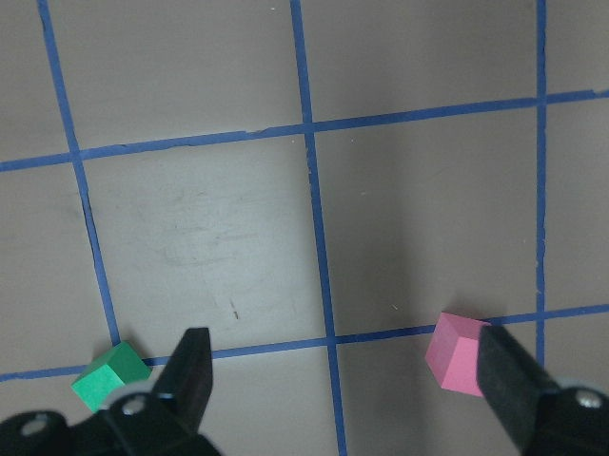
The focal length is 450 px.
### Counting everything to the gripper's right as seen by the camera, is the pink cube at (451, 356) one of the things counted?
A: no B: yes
B

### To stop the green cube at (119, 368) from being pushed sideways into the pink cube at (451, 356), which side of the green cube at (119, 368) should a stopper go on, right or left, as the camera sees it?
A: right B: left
A

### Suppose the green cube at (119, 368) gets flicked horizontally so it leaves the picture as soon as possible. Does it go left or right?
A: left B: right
A

